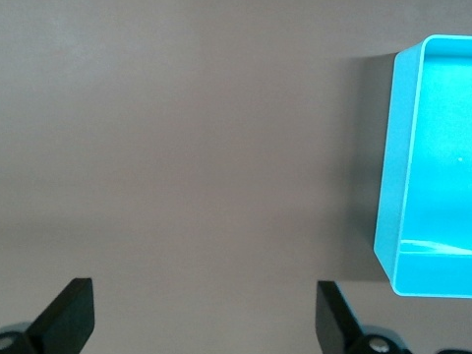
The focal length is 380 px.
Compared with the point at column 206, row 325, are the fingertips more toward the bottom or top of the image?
top
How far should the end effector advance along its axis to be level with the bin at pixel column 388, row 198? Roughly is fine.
~337 mm
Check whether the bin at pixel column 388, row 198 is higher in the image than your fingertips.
yes
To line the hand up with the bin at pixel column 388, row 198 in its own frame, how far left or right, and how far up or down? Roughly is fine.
221 mm to the right, 44 mm down
